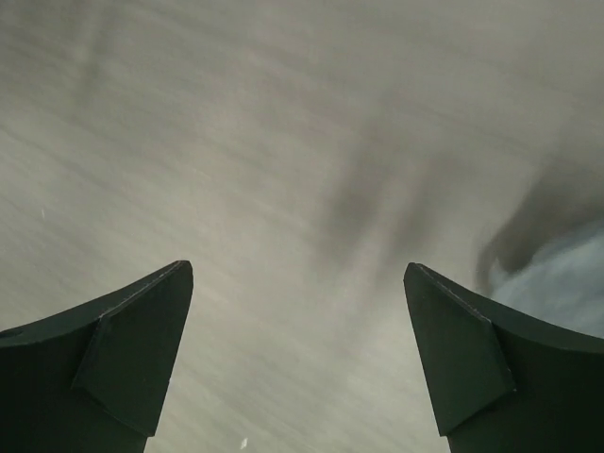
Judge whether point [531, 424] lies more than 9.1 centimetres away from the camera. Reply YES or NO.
NO.
